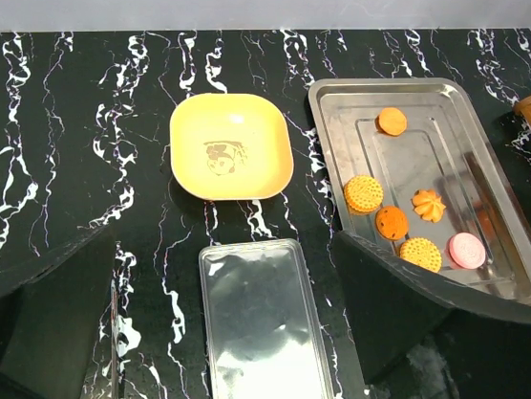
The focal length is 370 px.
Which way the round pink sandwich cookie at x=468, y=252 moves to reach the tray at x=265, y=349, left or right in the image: left.
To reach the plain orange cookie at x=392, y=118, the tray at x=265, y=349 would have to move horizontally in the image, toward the right.
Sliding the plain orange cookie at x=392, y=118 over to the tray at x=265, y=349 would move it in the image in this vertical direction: down.
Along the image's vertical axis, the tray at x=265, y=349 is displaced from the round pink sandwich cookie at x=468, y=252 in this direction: down.
